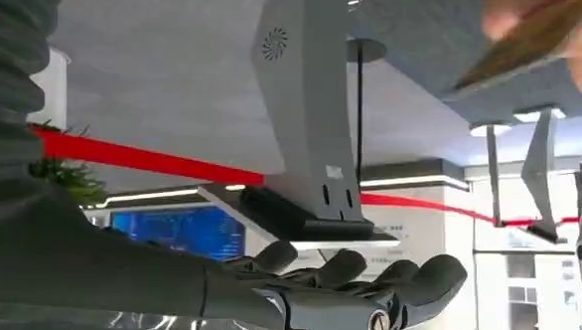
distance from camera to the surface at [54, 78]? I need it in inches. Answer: approx. 94.3 in
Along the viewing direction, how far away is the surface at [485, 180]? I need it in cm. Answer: approx. 525.4 cm
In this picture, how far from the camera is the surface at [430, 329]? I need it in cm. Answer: approx. 467.2 cm
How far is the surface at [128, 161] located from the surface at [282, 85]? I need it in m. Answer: approx. 0.413 m
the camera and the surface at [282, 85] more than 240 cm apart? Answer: no
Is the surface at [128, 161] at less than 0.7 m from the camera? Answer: no
